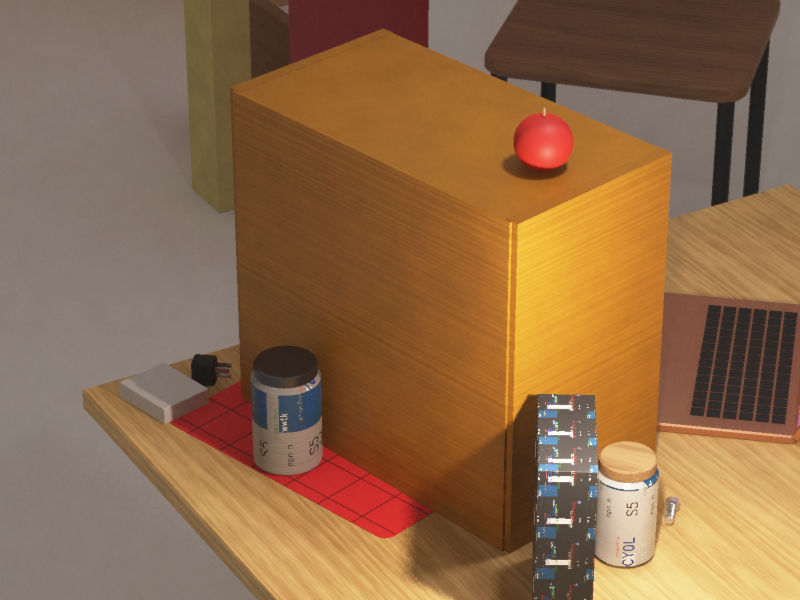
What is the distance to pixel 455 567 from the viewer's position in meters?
2.837

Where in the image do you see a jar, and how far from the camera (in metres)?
(626, 504), 2.789 metres

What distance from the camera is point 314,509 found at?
293.4 cm

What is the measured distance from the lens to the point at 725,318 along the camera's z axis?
3.276m

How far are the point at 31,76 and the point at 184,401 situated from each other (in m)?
2.387

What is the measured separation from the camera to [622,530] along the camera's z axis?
9.206 feet

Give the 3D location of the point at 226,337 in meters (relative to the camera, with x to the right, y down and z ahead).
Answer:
(-0.294, 0.064, 4.446)

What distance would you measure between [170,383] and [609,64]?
1.418 metres

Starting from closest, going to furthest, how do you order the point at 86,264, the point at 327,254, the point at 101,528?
1. the point at 327,254
2. the point at 101,528
3. the point at 86,264

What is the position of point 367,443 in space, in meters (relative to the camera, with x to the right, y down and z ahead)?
(-0.037, 0.163, 2.977)

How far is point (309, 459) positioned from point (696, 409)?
0.468m

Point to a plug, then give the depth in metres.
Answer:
(208,369), 3.145 metres

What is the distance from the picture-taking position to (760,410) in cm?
308.9

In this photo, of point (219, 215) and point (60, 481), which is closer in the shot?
point (60, 481)

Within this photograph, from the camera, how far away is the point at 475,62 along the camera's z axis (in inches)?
213.12

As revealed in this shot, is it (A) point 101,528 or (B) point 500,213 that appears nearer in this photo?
(B) point 500,213

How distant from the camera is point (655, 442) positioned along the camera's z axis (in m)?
2.979

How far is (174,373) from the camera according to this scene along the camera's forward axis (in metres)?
3.145

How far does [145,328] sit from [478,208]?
1.863 metres
